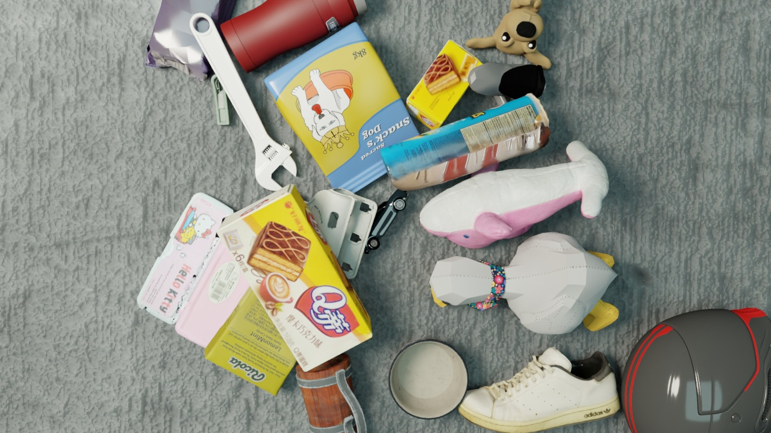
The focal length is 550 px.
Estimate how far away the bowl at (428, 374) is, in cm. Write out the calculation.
Edge pixels: (428, 339), (428, 419)
Actual span across the view ≈ 11.9 cm
Span in the image = 419 − 339 = 80 px
Depth = focal length × actual span ÷ span in the image = 550 × 11.9 ÷ 80 = 81.8 cm
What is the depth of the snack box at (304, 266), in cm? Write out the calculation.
Edge pixels: (253, 202), (340, 354)
Actual span across the view ≈ 23.6 cm
Span in the image = √((340 − 253)² + (354 − 202)²) = 175 px
Depth = focal length × actual span ÷ span in the image = 550 × 23.6 ÷ 175 = 74.2 cm
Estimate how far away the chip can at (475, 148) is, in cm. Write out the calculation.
Edge pixels: (388, 174), (547, 116)
Actual span across the view ≈ 23.9 cm
Span in the image = √((547 − 388)² + (174 − 116)²) = 169 px
Depth = focal length × actual span ÷ span in the image = 550 × 23.9 ÷ 169 = 77.8 cm
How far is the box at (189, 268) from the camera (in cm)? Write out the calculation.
Edge pixels: (232, 208), (168, 324)
Actual span across the view ≈ 19.6 cm
Span in the image = √((232 − 168)² + (324 − 208)²) = 132 px
Depth = focal length × actual span ÷ span in the image = 550 × 19.6 ÷ 132 = 81.7 cm
